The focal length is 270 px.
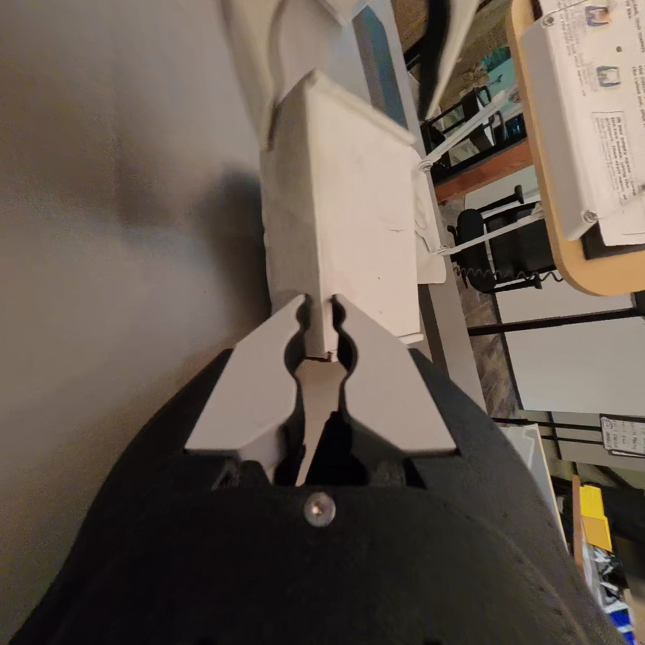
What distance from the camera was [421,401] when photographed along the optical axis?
7.5cm

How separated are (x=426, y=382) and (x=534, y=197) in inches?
160.65

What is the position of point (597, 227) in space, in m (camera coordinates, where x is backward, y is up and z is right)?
(-0.263, 0.092, 0.267)

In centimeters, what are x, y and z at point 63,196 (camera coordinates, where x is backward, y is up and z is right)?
(-12.1, 5.6, -11.6)

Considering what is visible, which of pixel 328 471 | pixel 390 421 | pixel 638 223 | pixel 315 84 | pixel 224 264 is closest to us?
pixel 390 421

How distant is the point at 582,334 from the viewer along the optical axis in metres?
3.380

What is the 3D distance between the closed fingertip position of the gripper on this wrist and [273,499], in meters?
0.113

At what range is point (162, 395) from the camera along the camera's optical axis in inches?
5.39

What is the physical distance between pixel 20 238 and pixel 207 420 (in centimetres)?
11.7

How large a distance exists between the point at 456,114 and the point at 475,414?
5357mm

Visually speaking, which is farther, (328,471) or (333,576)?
(328,471)

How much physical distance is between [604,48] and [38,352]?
520mm

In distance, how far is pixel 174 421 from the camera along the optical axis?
0.069 meters

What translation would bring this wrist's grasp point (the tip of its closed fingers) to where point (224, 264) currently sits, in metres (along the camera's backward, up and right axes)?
(-0.020, 0.022, -0.063)

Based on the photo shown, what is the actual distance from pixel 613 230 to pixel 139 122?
15.44 inches

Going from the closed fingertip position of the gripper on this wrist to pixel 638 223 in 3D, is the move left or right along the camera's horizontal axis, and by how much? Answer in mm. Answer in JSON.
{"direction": "right", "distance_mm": 312}

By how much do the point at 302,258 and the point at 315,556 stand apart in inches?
5.01

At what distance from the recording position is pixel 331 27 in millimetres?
319

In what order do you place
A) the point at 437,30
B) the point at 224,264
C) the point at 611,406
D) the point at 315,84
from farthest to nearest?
1. the point at 611,406
2. the point at 224,264
3. the point at 315,84
4. the point at 437,30

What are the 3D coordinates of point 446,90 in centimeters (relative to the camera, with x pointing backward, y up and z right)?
(-325.8, 279.7, 149.1)

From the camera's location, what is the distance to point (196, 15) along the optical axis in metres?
0.186

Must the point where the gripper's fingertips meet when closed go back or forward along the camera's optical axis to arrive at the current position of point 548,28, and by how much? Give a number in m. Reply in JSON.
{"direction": "forward", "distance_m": 0.099}

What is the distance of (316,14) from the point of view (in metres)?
0.299

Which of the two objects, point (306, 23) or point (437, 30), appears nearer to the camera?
point (437, 30)

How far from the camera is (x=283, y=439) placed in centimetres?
7.0

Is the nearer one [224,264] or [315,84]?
[315,84]

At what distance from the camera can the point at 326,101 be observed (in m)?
0.141
